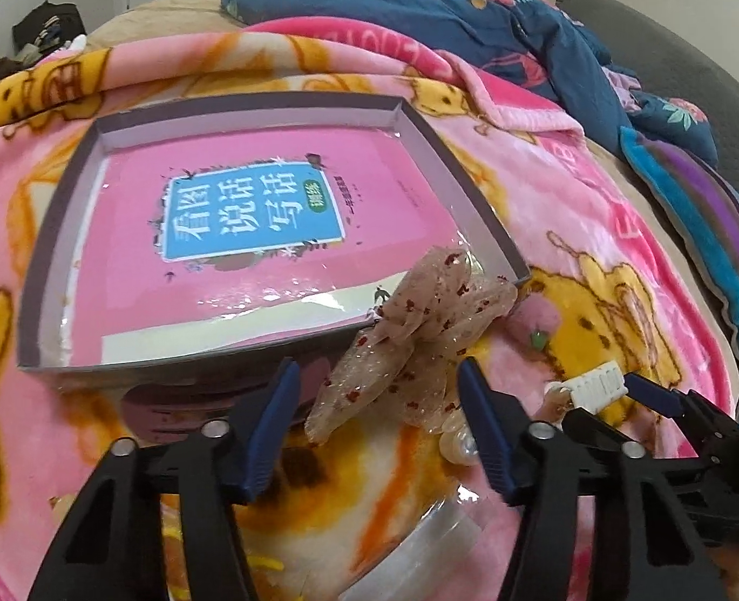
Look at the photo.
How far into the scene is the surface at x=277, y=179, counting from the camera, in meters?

0.231 meters from the camera.

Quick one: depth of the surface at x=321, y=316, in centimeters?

Looks like 18.6 centimeters.

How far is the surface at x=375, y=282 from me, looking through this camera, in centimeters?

About 20.8 centimeters from the camera.

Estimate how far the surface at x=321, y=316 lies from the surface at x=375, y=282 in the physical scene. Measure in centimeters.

Around 4.3 centimeters, point to point.

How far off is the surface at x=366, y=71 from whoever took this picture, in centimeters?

It's about 35.7 centimeters away.

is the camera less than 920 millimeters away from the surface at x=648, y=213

yes

